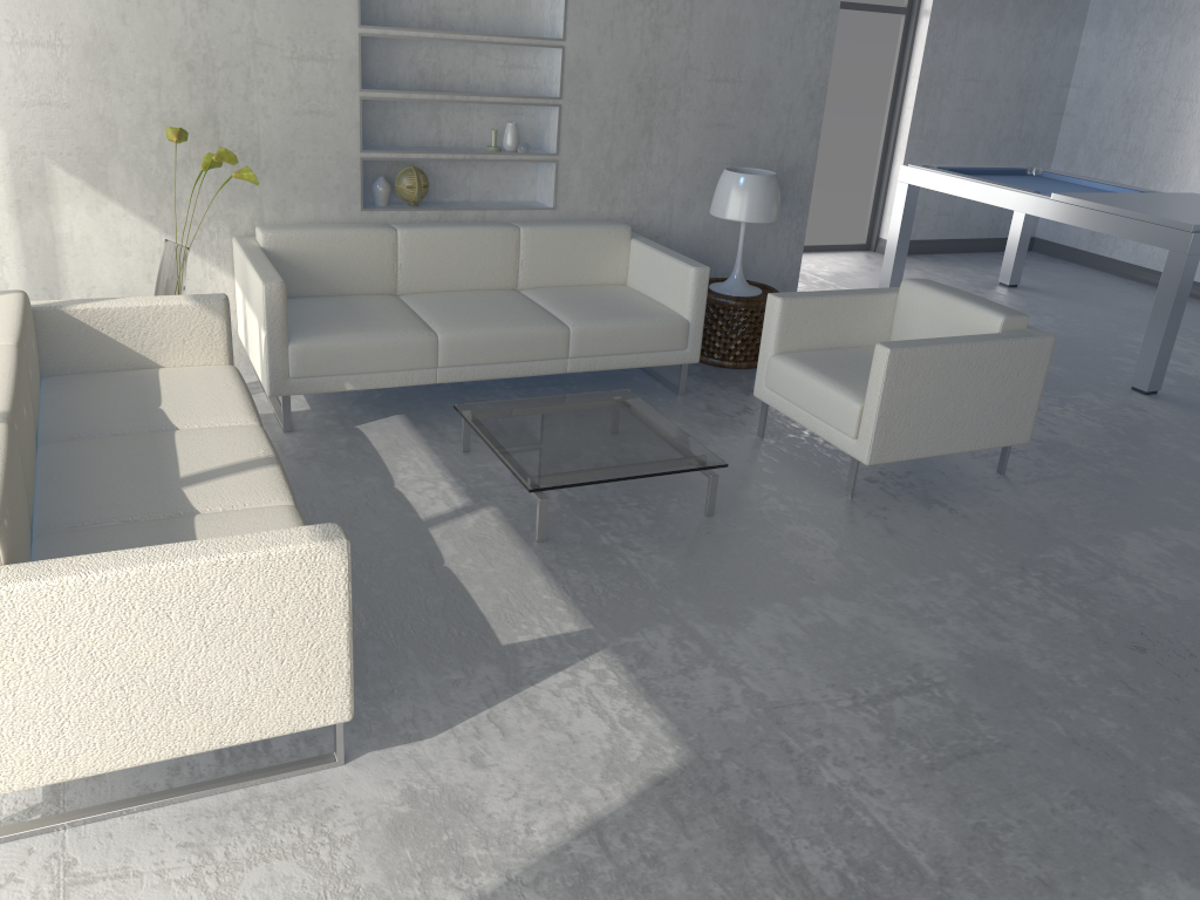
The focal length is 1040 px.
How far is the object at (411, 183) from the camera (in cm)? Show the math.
Opposite edges: (422, 170), (400, 198)
Real span: about 16.4 cm
Span in the image = sqrt((422 - 400)^2 + (198 - 170)^2) = 36 px
Distance from the camera = focal length * real span / span in the image = 1040 * 16.4 / 36 = 473.8 cm
